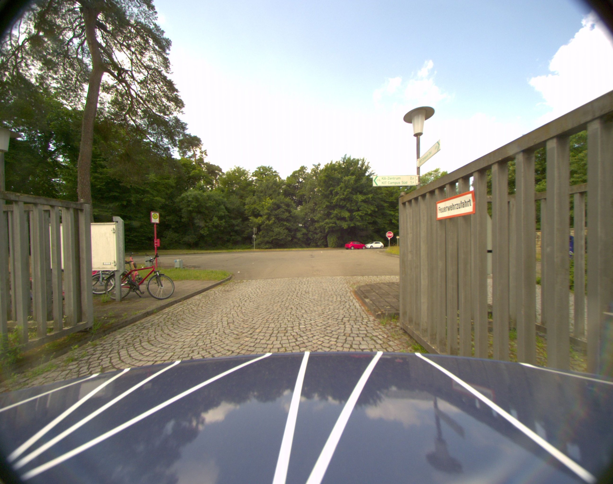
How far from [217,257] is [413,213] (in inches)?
955

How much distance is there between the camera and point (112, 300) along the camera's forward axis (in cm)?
566

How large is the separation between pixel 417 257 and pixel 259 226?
42.1 metres

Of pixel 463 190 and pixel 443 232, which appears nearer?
pixel 463 190

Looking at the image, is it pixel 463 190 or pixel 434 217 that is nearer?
pixel 463 190

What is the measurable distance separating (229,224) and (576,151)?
47.1 metres

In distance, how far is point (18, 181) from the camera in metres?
22.7

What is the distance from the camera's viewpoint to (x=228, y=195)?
4861cm

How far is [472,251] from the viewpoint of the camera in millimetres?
1940

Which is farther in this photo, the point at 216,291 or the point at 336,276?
the point at 336,276

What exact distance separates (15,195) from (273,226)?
31.6 m

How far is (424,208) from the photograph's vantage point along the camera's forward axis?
2677mm

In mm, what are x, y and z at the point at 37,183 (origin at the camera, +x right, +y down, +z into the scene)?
(-35334, -7959, 28208)

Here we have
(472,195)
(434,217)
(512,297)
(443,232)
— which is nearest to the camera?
(512,297)

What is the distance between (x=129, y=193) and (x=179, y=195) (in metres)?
9.77

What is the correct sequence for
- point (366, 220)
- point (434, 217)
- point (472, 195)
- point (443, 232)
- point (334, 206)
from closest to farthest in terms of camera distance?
point (472, 195) < point (443, 232) < point (434, 217) < point (366, 220) < point (334, 206)

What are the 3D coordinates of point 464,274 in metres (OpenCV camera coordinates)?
(1.46, 0.28, 2.01)

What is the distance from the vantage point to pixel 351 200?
44.6 m

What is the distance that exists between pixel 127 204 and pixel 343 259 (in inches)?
1202

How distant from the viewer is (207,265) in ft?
57.8

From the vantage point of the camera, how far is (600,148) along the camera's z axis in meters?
1.03

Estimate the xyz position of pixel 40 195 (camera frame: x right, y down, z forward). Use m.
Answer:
(-31.08, -5.69, 25.05)

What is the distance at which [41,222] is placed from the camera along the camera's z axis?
3.13 m
